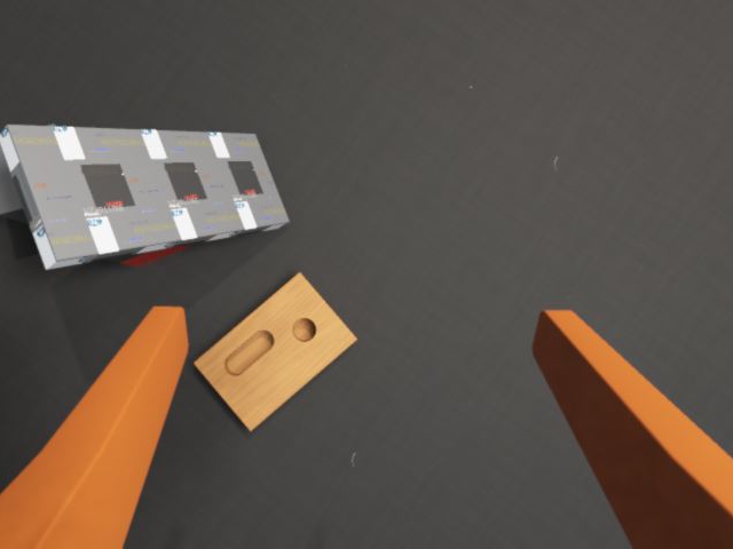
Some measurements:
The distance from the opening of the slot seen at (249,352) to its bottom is 1.2 centimetres.
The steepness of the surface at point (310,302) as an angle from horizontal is 0 deg.
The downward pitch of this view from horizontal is 84 deg.
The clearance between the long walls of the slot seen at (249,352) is 1.5 centimetres.
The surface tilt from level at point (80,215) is 51 deg.
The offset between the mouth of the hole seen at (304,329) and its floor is 1.6 centimetres.
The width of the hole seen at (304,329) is 1.7 centimetres.
